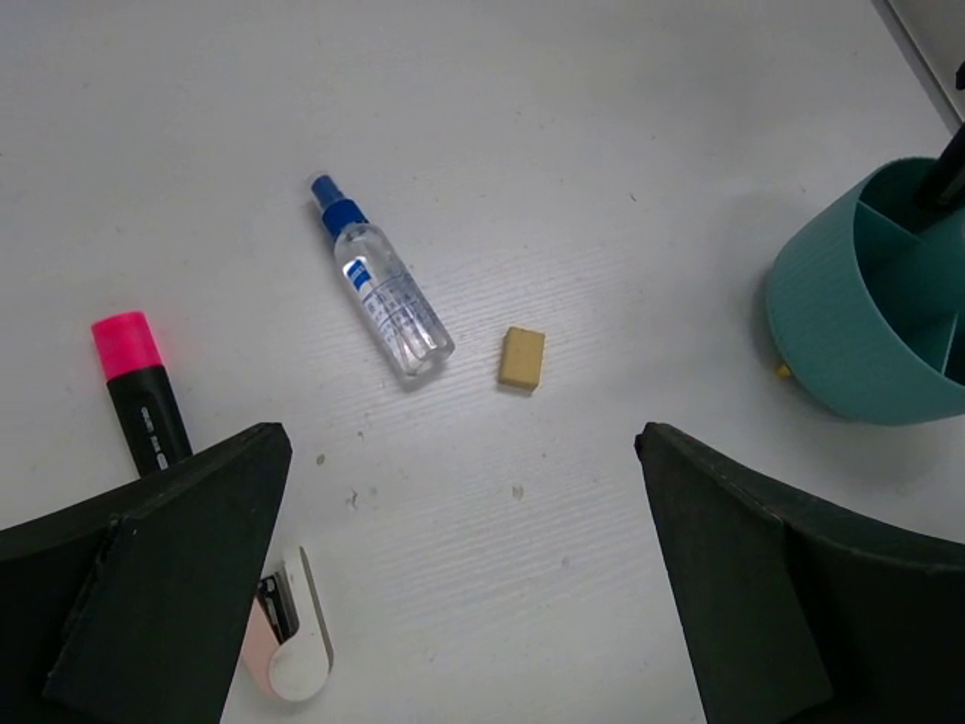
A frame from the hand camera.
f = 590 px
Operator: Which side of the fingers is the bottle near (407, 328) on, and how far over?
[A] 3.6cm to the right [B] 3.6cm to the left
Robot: B
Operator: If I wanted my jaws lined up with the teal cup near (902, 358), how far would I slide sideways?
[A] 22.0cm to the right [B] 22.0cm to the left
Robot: A
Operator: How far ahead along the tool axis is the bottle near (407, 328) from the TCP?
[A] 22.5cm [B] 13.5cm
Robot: B
